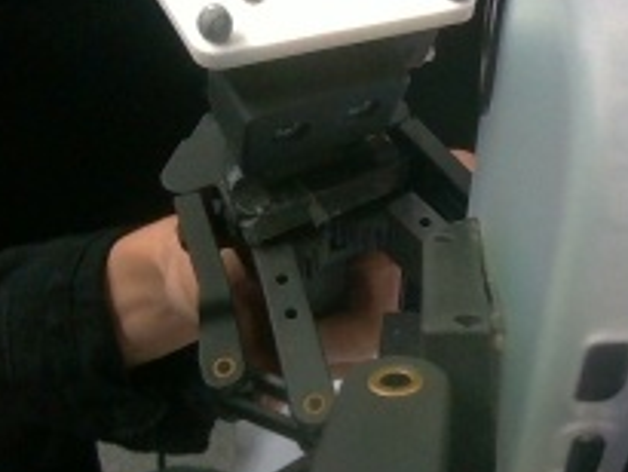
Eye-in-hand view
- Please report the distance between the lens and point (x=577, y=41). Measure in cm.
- 4.7 centimeters, roughly.
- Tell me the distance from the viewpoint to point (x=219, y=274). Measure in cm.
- Maybe 17.1 centimeters.
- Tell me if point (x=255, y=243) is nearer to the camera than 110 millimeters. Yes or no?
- No.
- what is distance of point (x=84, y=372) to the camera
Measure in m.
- Close to 0.294 meters.
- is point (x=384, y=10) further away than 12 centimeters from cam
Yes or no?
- Yes.
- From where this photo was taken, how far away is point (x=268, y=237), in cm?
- Its depth is about 18.0 centimeters.
